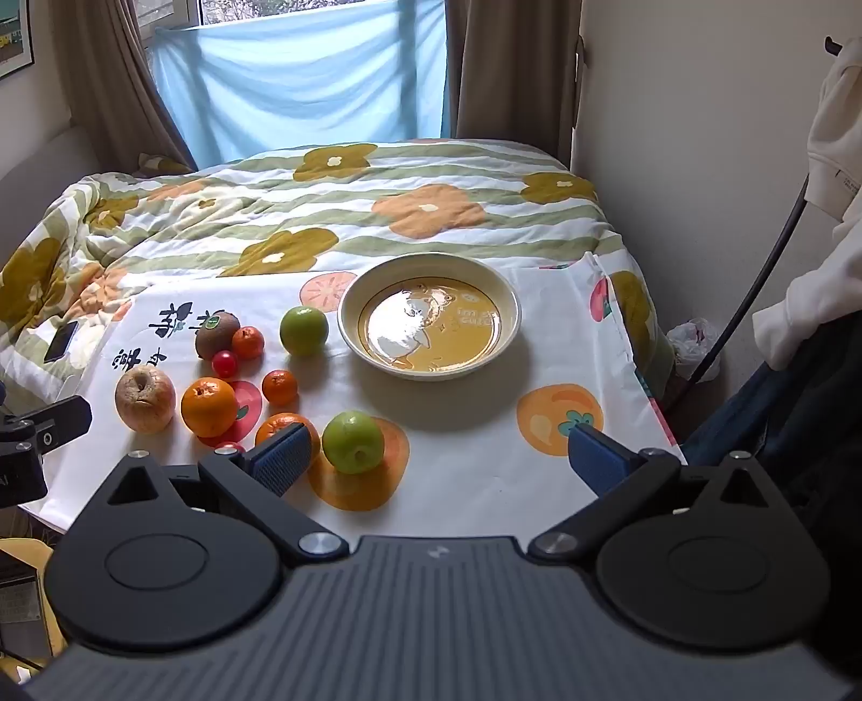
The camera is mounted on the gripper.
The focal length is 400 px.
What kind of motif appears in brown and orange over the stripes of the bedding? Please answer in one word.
Flowers
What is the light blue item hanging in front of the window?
It is a piece of fabric that covers much of the window.
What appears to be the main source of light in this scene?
The scene appears to be lit mainly by daylight entering through the window.
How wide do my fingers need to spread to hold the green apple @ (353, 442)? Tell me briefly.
Probably around 5.2 cm.
